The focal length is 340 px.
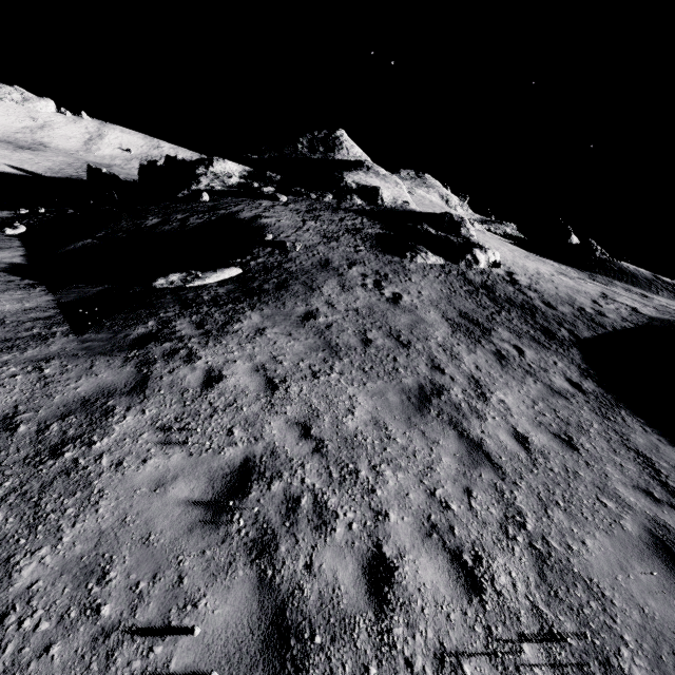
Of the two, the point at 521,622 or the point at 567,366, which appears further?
the point at 567,366

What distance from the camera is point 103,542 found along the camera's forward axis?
11.0ft

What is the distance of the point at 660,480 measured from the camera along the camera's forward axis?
6.03m

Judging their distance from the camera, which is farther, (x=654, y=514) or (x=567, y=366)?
(x=567, y=366)

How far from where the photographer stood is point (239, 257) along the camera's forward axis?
1349cm

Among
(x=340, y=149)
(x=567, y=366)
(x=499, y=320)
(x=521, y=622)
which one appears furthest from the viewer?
(x=340, y=149)

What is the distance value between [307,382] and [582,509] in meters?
4.87

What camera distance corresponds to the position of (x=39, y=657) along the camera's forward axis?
2576 mm

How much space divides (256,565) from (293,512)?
2.39ft

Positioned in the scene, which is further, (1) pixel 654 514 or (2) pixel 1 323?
(2) pixel 1 323

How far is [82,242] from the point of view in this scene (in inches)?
572

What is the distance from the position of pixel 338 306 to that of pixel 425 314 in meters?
3.13

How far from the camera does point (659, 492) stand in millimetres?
5734

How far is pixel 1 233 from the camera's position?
14820 mm

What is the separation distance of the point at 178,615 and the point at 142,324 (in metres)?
6.09

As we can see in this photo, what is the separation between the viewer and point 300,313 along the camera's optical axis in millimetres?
9719

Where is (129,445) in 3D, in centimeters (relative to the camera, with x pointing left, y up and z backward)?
(274, -142, -443)

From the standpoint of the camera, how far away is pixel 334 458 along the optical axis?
4.99m

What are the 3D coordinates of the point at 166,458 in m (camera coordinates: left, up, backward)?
(2.22, -1.57, -4.38)

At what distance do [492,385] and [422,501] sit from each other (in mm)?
4416

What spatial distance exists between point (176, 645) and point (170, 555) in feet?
2.53

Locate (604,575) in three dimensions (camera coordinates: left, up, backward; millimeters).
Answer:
(-3258, -2899, -4113)

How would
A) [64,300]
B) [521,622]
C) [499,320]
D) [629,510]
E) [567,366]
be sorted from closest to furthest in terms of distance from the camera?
[521,622] < [629,510] < [64,300] < [567,366] < [499,320]
